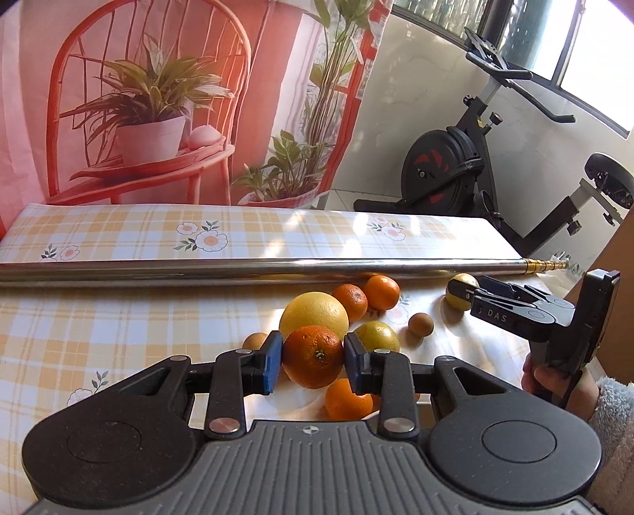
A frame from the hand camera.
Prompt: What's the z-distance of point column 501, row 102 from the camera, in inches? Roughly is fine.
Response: 40 in

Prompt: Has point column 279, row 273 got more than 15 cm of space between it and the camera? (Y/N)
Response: Y

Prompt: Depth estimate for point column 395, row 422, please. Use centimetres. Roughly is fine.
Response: 6 cm

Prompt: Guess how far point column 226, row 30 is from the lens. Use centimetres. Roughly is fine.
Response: 40 cm

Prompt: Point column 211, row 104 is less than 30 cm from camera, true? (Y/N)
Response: N

